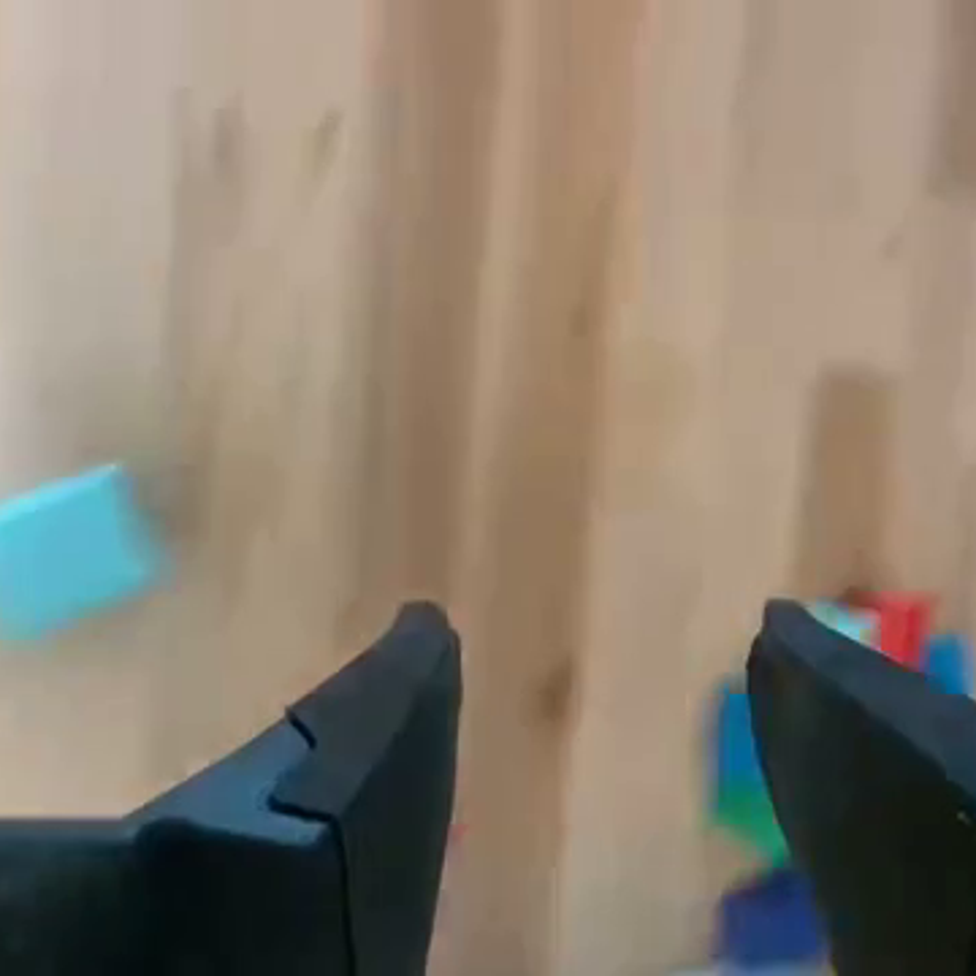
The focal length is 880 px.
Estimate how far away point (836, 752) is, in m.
0.08
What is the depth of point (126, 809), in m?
0.23
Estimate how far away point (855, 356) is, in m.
0.34
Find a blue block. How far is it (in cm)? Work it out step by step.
Pixel: (58, 551)
Edges: (30, 494), (85, 615)
Span in the image = √((85 − 30)² + (615 − 494)²) = 133 px
Real span ≈ 3.2 cm
Distance = focal length × real span ÷ span in the image = 880 × 3.2 ÷ 133 = 21.2 cm
